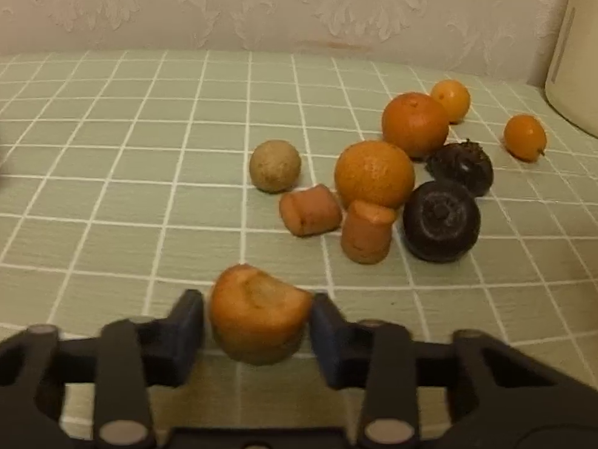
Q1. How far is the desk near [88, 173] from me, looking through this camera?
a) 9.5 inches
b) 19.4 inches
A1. a

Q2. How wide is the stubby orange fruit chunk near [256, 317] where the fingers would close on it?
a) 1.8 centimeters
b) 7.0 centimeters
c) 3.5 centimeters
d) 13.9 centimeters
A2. c

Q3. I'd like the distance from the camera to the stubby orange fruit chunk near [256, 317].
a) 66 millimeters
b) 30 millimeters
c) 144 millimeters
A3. c

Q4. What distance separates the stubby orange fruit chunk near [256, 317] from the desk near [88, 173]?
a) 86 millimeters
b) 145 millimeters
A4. b

